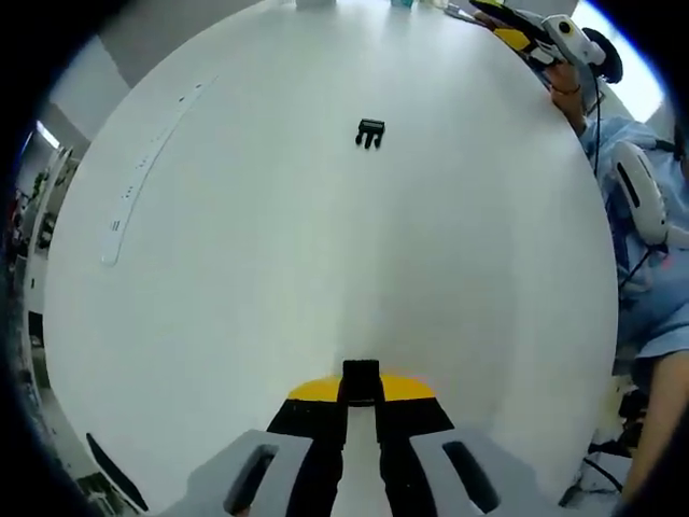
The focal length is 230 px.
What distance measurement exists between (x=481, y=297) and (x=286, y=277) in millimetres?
129

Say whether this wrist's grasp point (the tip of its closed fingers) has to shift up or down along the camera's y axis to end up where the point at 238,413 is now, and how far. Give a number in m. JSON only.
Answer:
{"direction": "down", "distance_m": 0.047}

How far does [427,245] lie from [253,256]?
0.12 meters

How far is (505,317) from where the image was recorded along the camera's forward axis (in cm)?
13.4

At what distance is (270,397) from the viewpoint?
122mm

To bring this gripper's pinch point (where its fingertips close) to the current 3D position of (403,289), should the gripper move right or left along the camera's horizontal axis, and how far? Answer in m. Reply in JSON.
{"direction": "right", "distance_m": 0.032}

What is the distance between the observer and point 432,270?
14.1 centimetres

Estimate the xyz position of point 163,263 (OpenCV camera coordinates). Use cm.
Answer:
(-15.9, -0.6, 13.9)

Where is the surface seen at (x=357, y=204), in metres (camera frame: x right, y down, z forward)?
(0.002, -0.045, 0.150)

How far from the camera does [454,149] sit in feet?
0.54

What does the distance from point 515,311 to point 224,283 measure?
0.21 meters

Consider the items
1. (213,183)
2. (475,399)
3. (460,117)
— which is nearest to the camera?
(475,399)

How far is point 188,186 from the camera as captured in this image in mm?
154

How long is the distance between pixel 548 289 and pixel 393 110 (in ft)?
0.69

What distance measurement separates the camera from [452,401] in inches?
4.83

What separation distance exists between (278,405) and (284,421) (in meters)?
0.07

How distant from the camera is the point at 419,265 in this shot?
141mm

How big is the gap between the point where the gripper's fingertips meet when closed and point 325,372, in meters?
0.02

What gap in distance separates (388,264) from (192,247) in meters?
0.15

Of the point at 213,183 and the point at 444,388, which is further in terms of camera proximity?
the point at 213,183

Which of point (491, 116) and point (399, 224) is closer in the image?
point (399, 224)

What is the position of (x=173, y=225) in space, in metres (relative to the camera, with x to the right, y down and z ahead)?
(-0.155, -0.038, 0.146)

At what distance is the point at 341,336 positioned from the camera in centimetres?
13.2

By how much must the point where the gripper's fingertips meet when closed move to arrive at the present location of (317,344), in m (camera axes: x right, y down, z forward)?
(-0.020, -0.007, 0.006)

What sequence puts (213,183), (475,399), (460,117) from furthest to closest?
(460,117)
(213,183)
(475,399)

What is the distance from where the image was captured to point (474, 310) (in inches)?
5.33

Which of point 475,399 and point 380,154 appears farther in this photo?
point 380,154
